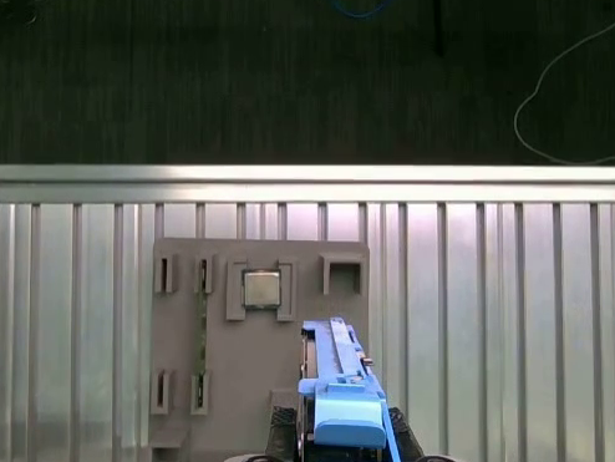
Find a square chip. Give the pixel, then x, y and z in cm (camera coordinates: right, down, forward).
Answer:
(260,289), at (-4.3, 5.4, 46.0)

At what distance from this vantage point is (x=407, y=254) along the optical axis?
48.7cm

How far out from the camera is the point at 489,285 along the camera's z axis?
0.489m

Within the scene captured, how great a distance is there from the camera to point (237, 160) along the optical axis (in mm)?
1293

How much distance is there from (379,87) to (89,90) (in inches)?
30.16

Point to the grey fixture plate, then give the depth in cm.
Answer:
[258,411], 47.1 cm

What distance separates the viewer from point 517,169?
0.490 meters

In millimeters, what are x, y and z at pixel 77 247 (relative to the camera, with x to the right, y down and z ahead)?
(-221, 15, 475)

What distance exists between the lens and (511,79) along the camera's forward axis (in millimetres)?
1324

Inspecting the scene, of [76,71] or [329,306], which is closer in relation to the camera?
[329,306]

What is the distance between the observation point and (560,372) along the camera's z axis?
490mm

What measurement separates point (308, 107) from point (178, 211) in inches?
34.91

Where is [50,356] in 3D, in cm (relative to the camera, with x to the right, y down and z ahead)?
(-24.5, 12.0, 47.2)

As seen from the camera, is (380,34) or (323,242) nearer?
(323,242)

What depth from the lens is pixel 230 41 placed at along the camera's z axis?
1.295m

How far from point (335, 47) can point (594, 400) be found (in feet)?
3.507

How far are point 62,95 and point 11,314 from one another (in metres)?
0.986

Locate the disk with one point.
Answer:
[333, 374]

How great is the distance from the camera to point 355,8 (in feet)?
4.287
